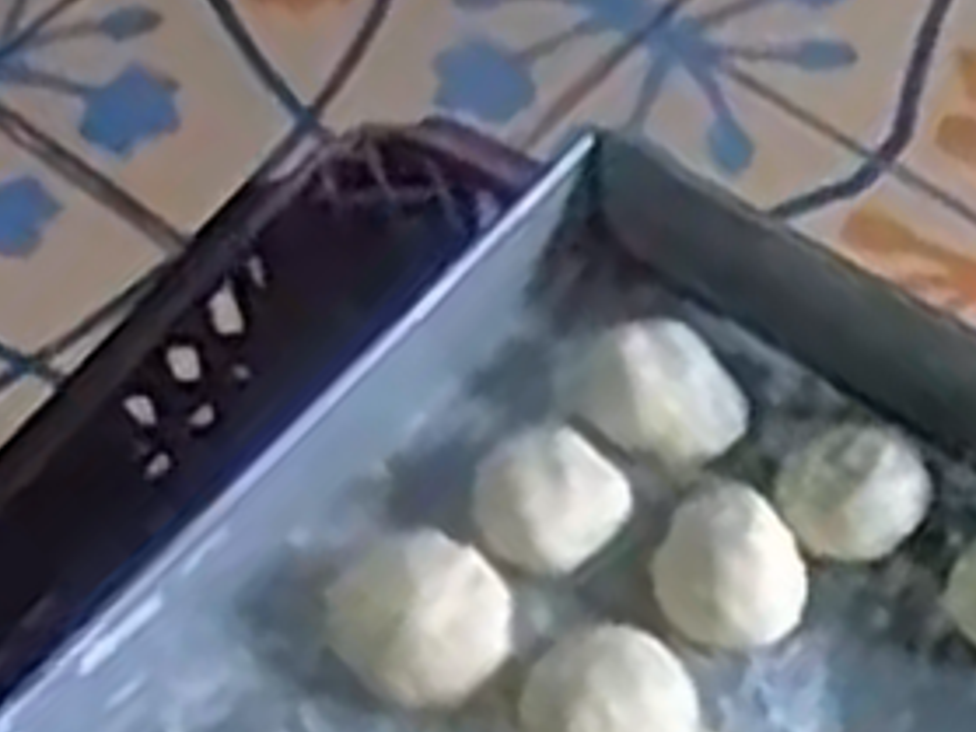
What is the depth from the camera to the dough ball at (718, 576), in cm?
74.4
